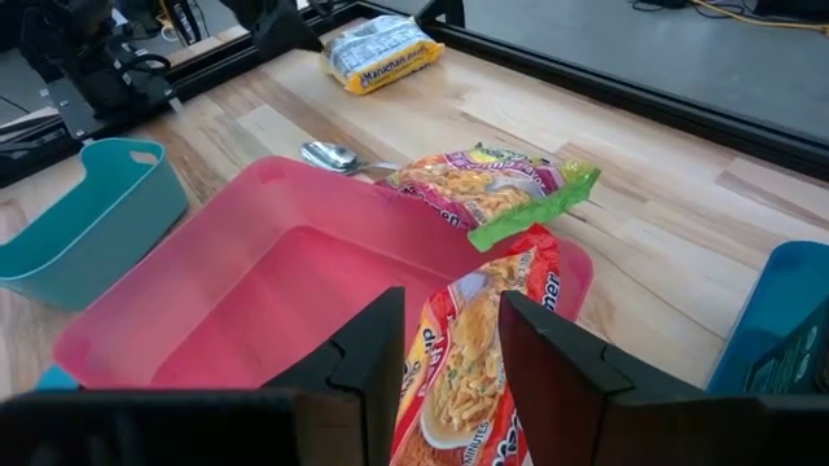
The gripper needs to line up with the red snack bag at [479, 356]; what side-to-side move does that take, in meters?
=> 0.016 meters to the right
how far forward must the claw go to be level with the red snack bag at [479, 356]
[meters]
=> around 0.050 meters
Work out how far left or right the metal spoon at [334, 158] is from the claw. [meters]
=> 0.086 meters to the left
Horizontal and vertical move so the jaws point at the pink tray at [246, 311], in meters?
=> 0.137 meters to the left, then 0.109 meters down
